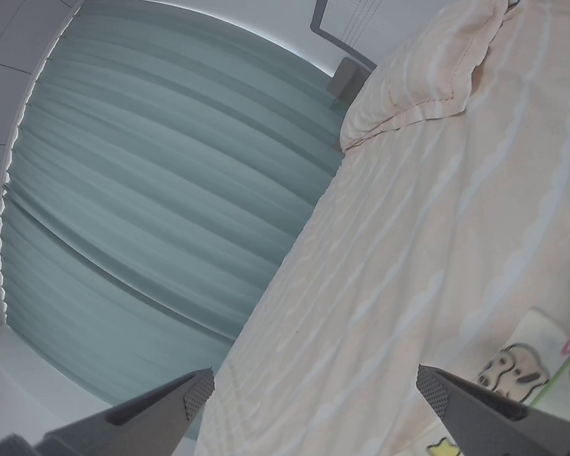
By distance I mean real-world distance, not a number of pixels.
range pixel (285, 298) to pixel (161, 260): 1.0 metres
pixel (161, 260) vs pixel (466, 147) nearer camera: Pixel (466, 147)
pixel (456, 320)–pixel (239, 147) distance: 1.3 metres
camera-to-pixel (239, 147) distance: 1.2 metres
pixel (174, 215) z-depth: 1.2 metres
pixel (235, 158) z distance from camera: 1.2 metres
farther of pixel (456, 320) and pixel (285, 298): Pixel (285, 298)
